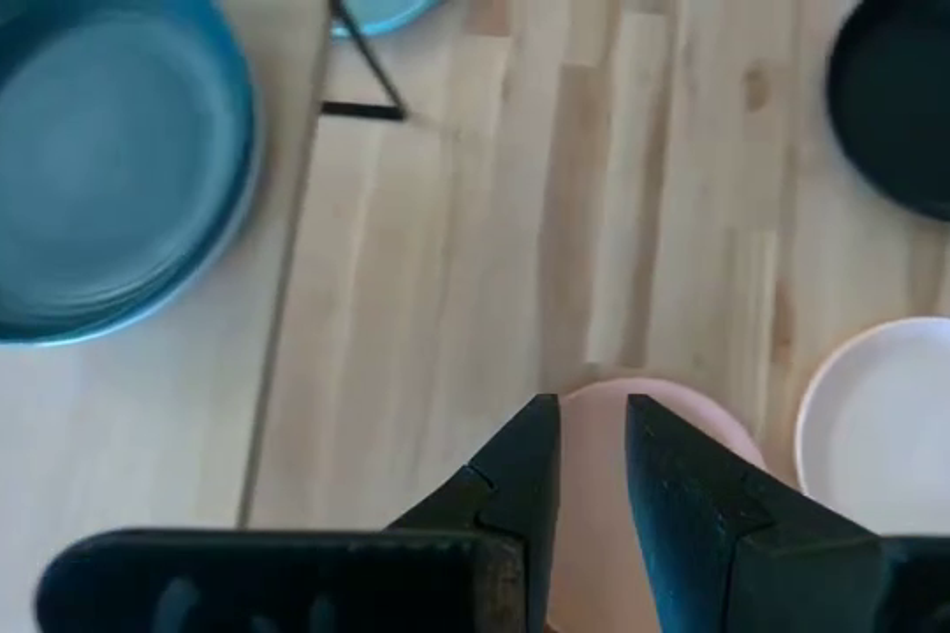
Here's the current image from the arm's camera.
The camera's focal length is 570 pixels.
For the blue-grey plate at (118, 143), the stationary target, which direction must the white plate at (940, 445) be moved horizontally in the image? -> Left.
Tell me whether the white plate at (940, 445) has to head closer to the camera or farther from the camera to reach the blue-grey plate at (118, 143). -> Closer.
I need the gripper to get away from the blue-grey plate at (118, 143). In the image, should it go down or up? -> Down.
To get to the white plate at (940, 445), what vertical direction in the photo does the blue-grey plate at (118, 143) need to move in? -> Down.
